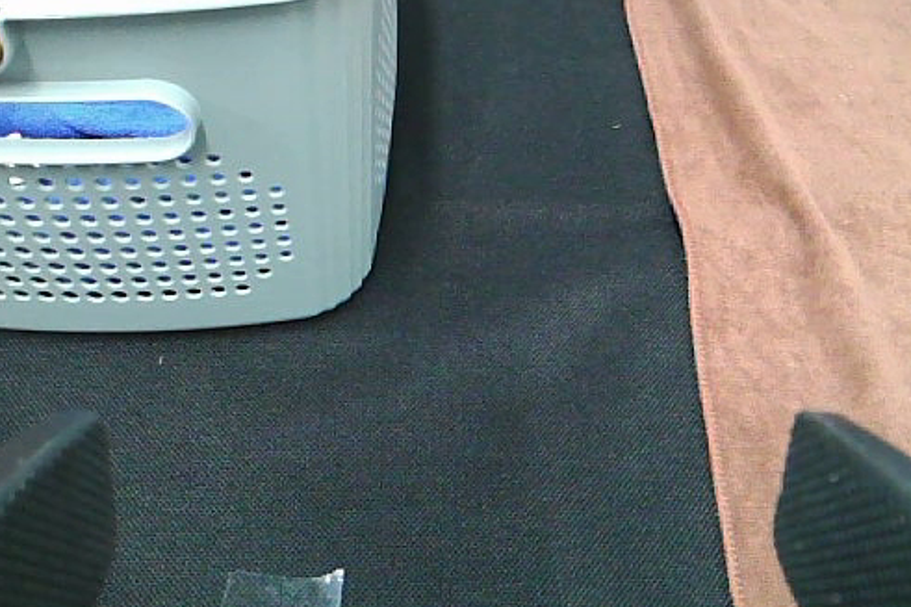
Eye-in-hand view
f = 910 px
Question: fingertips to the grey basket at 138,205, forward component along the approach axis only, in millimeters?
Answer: Around 231 mm

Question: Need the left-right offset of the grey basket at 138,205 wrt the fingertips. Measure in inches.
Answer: Left by 4.5 in

